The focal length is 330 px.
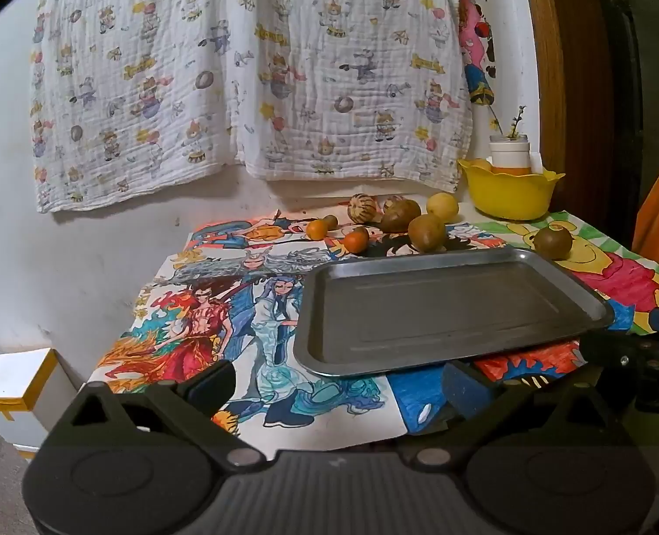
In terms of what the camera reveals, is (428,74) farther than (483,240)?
Yes

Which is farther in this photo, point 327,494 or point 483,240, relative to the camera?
point 483,240

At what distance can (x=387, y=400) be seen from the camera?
0.204 metres

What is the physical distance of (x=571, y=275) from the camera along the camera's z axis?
29.1cm

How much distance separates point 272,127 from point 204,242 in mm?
230

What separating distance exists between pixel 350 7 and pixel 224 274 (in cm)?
54.1

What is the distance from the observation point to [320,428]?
0.610 ft

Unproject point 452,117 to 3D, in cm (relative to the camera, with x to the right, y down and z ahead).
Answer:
(24.5, -30.6, 57.0)

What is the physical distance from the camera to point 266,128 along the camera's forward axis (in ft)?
1.669

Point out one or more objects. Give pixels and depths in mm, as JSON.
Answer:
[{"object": "yellow bowl", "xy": [510, 192], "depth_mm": 498}, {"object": "bare metal tray", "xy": [449, 327], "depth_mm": 277}, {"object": "striped round fruit", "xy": [362, 208], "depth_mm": 561}, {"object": "printed cloth", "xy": [248, 91], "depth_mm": 479}]

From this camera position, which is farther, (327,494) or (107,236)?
(107,236)

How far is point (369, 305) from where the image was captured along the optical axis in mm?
327

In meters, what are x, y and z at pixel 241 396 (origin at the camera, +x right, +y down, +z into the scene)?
(-0.066, 0.096, 0.222)

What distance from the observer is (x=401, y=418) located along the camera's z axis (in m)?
0.188

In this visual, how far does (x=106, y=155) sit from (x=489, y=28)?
0.871m

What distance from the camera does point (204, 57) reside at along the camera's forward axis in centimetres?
46.6

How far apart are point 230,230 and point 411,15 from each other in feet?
1.835

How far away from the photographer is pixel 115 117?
491mm
